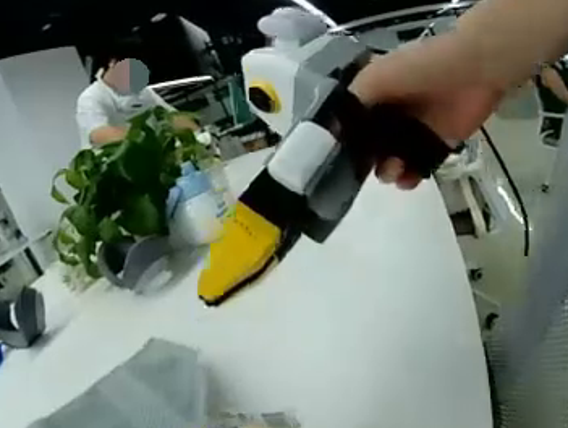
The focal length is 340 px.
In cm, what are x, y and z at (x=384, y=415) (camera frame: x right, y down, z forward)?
(7.6, 13.6, 20.3)

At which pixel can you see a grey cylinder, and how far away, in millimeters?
[21, 316], 439 millimeters

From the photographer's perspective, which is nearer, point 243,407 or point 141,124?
point 243,407

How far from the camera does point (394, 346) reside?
0.874ft

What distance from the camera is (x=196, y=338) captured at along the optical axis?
36.3cm

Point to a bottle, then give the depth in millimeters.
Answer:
(201, 205), 625 millimeters

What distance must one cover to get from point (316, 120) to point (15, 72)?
3.725m

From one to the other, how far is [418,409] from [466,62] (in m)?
0.224

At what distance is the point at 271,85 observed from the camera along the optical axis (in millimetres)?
204

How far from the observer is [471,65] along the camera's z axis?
6.50 inches

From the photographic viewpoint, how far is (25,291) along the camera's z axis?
1.519 feet

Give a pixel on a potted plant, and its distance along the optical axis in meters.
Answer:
(120,196), 0.571 meters

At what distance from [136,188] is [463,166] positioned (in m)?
0.818

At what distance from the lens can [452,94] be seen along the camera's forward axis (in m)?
0.178

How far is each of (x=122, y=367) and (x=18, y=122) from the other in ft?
10.706

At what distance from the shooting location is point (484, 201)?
89.8 cm

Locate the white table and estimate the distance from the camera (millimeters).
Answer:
[379, 350], 266 millimeters

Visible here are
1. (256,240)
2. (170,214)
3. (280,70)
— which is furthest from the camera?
(170,214)

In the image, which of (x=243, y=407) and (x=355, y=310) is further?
(x=355, y=310)

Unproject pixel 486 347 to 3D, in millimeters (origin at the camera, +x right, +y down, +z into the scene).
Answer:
(172, 99, 232)

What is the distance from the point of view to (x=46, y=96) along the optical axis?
270.5cm
